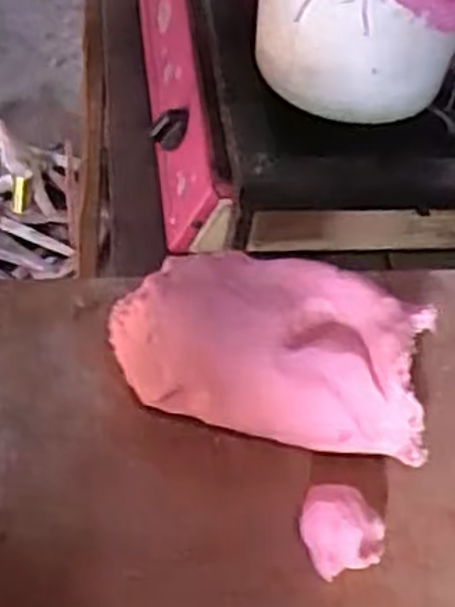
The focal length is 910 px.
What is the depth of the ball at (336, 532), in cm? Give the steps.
Edge pixels: (331, 483), (331, 581)
Real size ≈ 5.6 cm
Size in pixels = 581 - 483 = 98 px
Distance from the camera = focal length * real size / size in pixels = 910 * 5.6 / 98 = 52.0 cm
